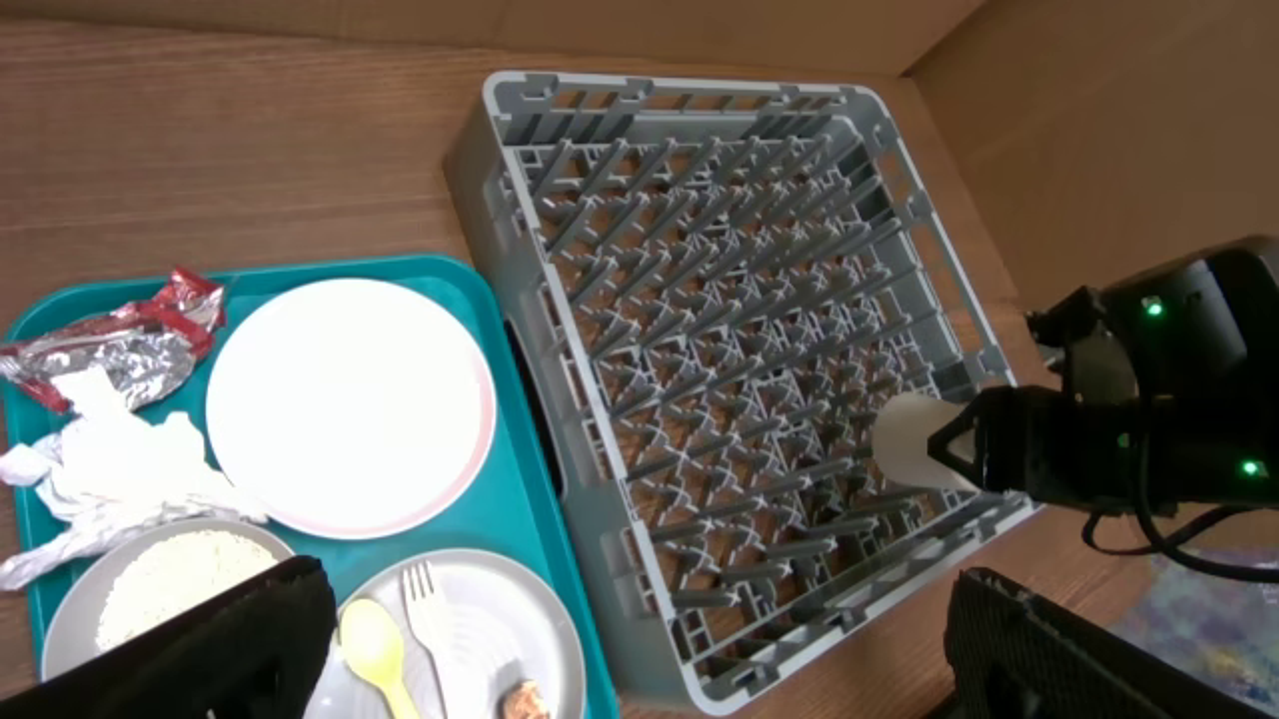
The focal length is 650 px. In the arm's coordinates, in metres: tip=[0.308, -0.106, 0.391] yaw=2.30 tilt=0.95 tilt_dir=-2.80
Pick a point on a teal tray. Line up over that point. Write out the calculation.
Teal tray: at (504, 520)
Spot straight below the gripper: (349, 620)
Gap right in the picture: about 0.099 m
Gap up in the picture: about 0.073 m
Picture right, in the arm's axes = (cos(yaw), sin(yaw)) = (cos(2.30), sin(2.30)) = (-0.666, 0.746)
Picture up, in the arm's axes = (-sin(yaw), cos(yaw)) = (-0.746, -0.666)
Move = gap right * picture right + gap up * picture up = 0.099 * (-0.666, 0.746) + 0.073 * (-0.746, -0.666) = (-0.120, 0.025) m
New position = tip + move = (0.308, -0.106) + (-0.120, 0.025) = (0.188, -0.081) m
Length of the move = sqrt((-0.120)^2 + 0.025^2) = 0.123 m
Lined up before the move (within 0.02 m)? 0.123 >= 0.02, so no
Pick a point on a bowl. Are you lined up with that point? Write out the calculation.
Bowl: at (72, 628)
Spot straight below the gripper: (349, 620)
Gap right in the picture: about -0.135 m
Gap up in the picture: about -0.007 m
Picture right, in the arm's axes = (cos(yaw), sin(yaw)) = (cos(2.30), sin(2.30)) = (-0.666, 0.746)
Picture up, in the arm's axes = (-sin(yaw), cos(yaw)) = (-0.746, -0.666)
Move = gap right * picture right + gap up * picture up = -0.135 * (-0.666, 0.746) + (-0.007) * (-0.746, -0.666) = (0.095, -0.096) m
New position = tip + move = (0.308, -0.106) + (0.095, -0.096) = (0.403, -0.202) m
Length of the move = sqrt(0.095^2 + (-0.096)^2) = 0.135 m
Lined up (within 0.02 m)? 0.135 >= 0.02, so no
